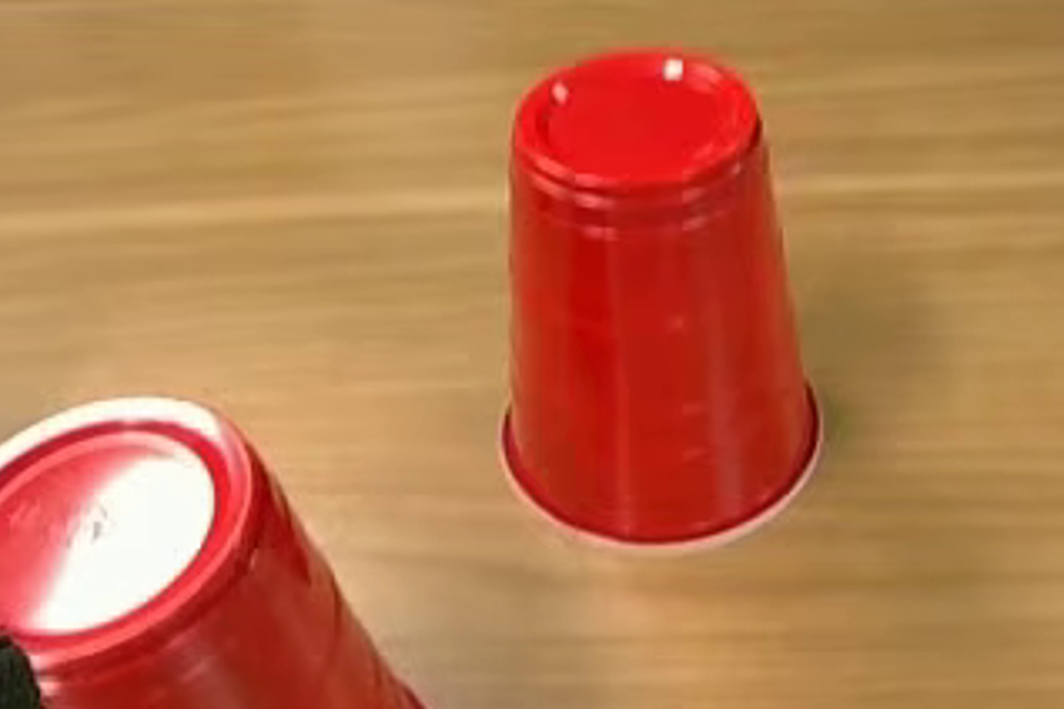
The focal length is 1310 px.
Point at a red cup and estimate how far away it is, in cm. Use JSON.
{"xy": [664, 409], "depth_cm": 34.0}
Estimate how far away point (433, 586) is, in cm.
35.7
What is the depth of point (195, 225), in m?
0.491
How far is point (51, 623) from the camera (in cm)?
21.9
